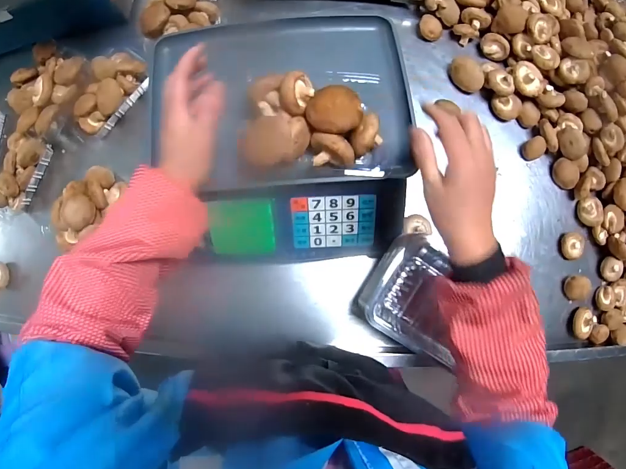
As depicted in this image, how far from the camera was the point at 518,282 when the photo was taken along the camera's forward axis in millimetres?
300

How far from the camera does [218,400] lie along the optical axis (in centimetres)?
23.8

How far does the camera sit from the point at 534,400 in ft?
0.957

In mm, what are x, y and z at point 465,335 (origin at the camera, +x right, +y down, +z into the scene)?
(143, 88, 319)

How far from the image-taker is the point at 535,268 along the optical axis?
55.4 cm

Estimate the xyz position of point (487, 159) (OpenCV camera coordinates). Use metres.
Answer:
(0.160, -0.071, 0.313)

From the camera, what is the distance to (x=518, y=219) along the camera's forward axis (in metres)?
0.567

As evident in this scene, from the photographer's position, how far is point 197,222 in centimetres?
35.2

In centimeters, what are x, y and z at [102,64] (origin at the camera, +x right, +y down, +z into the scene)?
(-33.6, -29.9, 51.1)

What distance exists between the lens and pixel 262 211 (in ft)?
1.589

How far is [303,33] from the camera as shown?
43.9 centimetres

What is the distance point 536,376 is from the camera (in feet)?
0.962
